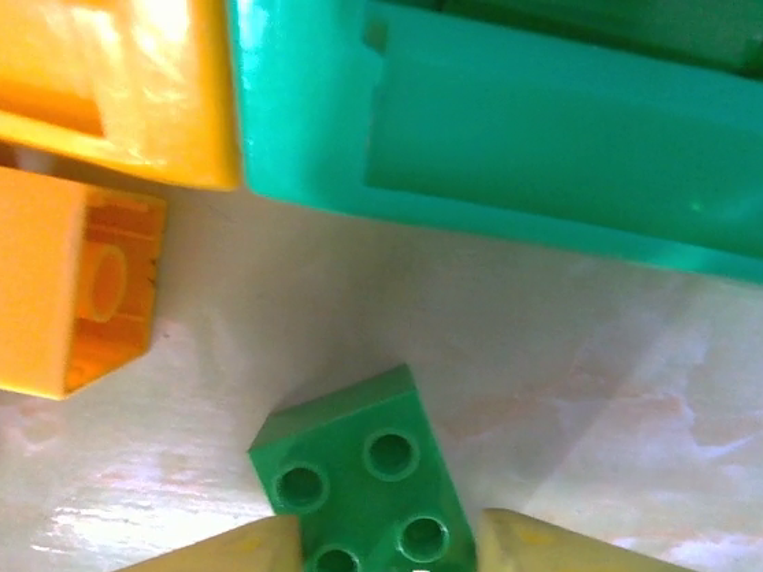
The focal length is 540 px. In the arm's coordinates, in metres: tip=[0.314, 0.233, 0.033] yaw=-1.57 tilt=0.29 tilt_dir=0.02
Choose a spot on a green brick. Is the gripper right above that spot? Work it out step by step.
Green brick: pixel (369, 526)
Going straight down, the gripper lands at: (389, 538)
Offset right in the image ≈ -0.003 m
Offset up in the image ≈ 0.004 m
Image right, in the arm's axes = (cos(yaw), sin(yaw)) = (cos(-1.57), sin(-1.57)) = (0.001, -1.000)
Image up, in the arm's axes = (-sin(yaw), cos(yaw)) = (1.000, 0.001)
Move = offset right × image right + offset up × image up = -0.003 × (0.001, -1.000) + 0.004 × (1.000, 0.001) = (0.004, 0.003) m
Target = tip + move = (0.314, 0.233) + (0.004, 0.003) = (0.318, 0.236) m
Length of the move = √(0.004² + 0.003²) = 0.005 m
Lined up (within 0.02 m)? 0.005 < 0.02, so yes
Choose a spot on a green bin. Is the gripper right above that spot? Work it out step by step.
Green bin: pixel (554, 152)
Going straight down, the gripper lands at: (389, 538)
Offset right in the image ≈ 0.021 m
Offset up in the image ≈ 0.061 m
Image right, in the arm's axes = (cos(yaw), sin(yaw)) = (cos(-1.57), sin(-1.57)) = (0.001, -1.000)
Image up, in the arm's axes = (-sin(yaw), cos(yaw)) = (1.000, 0.001)
Move = offset right × image right + offset up × image up = 0.021 × (0.001, -1.000) + 0.061 × (1.000, 0.001) = (0.061, -0.021) m
Target = tip + move = (0.314, 0.233) + (0.061, -0.021) = (0.375, 0.212) m
Length of the move = √(0.061² + (-0.021)²) = 0.065 m
Lined up (within 0.02 m)? 0.065 ≥ 0.02, so no
